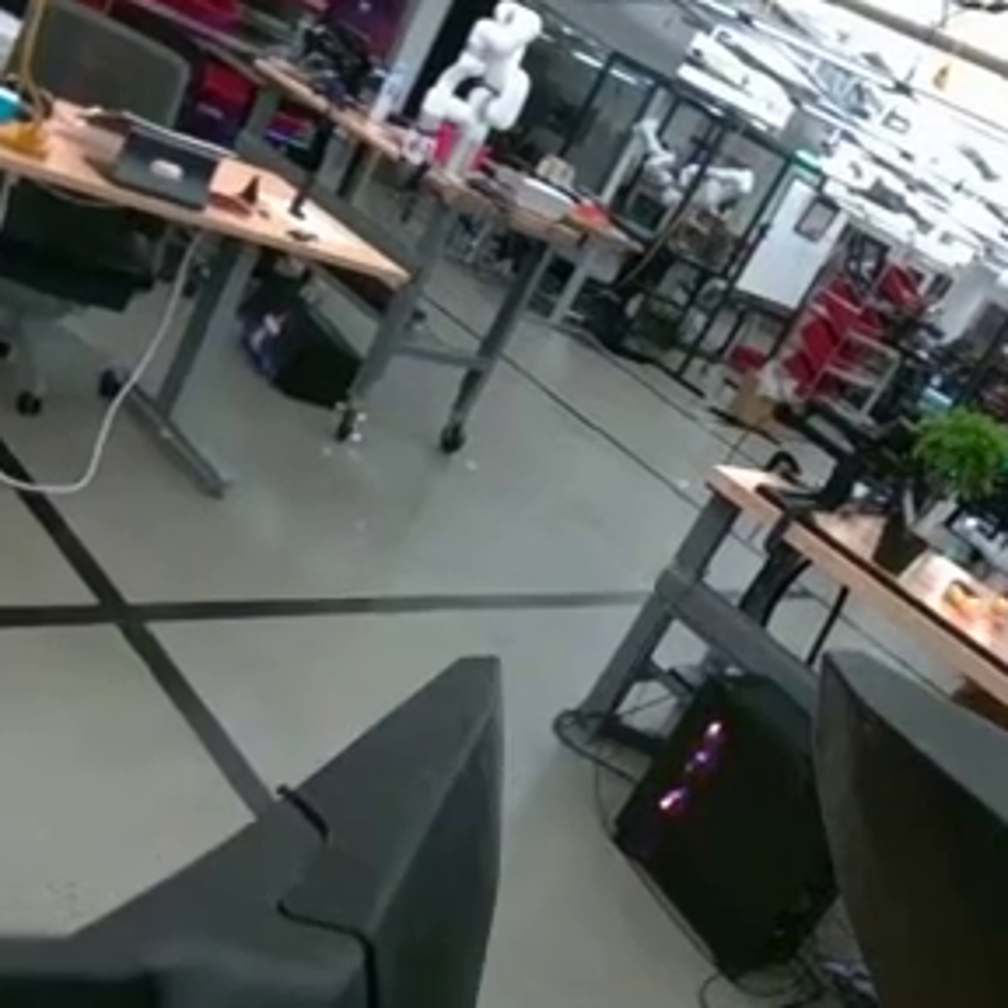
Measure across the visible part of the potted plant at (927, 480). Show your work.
Actual size: about 33.8 cm
Edges: (887, 518), (993, 421)
Size in the image = sqrt((993 - 887)^2 + (518 - 421)^2) = 144 px
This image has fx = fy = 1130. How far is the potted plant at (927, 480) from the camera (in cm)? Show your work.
Distance = focal length * actual size / size in the image = 1130 * 33.8 / 144 = 265.2 cm
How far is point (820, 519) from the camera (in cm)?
277.3
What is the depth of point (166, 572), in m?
2.754
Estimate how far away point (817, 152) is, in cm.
539.1
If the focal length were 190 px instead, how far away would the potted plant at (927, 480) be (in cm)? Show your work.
Distance = focal length * actual size / size in the image = 190 * 33.8 / 144 = 44.6 cm
